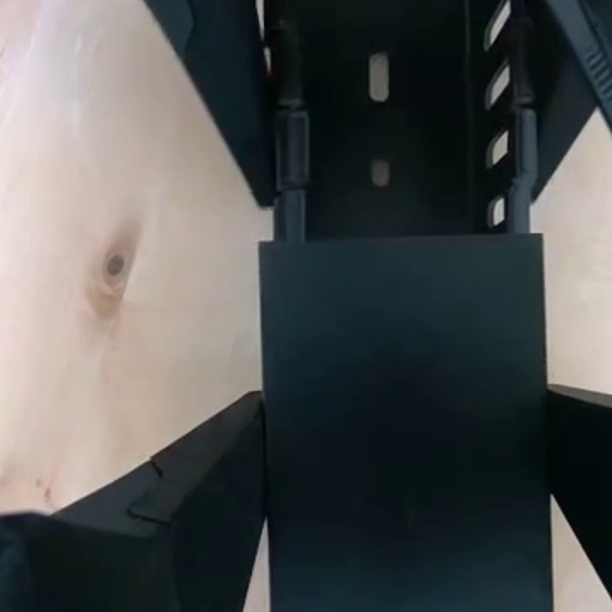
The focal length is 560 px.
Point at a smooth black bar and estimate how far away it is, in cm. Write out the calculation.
Position in the image: (403, 323)
Endpoints: (267, 432), (541, 424)
Size in pixels = sqrt((541 - 267)^2 + (432 - 424)^2) = 274 px
Real size: about 4.7 cm
Depth = focal length * real size / size in pixels = 560 * 4.7 / 274 = 9.6 cm
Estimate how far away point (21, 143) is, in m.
0.144
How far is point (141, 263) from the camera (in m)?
0.144
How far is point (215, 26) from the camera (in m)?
0.088
